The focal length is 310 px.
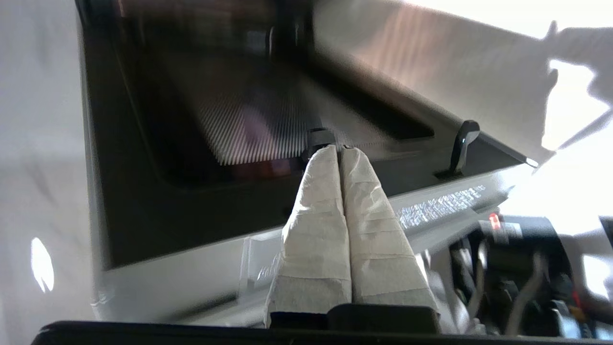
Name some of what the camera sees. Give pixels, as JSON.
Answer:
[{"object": "latch hook", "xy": [318, 138]}]

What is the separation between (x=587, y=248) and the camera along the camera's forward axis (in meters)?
0.707
